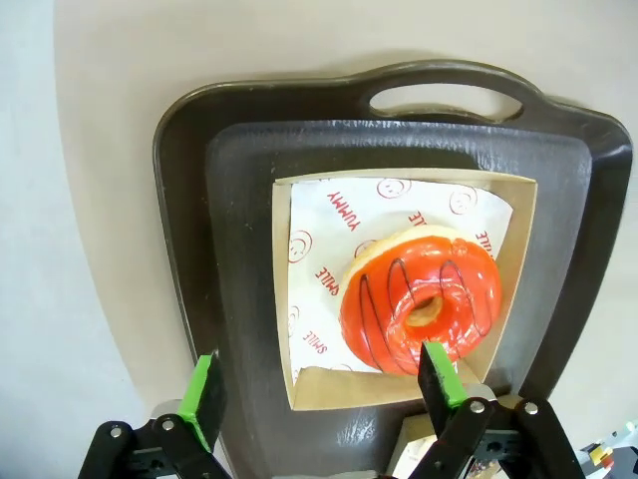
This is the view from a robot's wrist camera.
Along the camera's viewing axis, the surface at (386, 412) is 27.2 cm out.
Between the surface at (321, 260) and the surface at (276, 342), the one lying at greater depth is the surface at (276, 342).
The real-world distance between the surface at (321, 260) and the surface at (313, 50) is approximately 10.7 cm.
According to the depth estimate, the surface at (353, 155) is 18.3 cm from the camera.
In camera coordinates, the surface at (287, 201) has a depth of 17.4 cm.
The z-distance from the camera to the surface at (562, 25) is 15.6 cm.
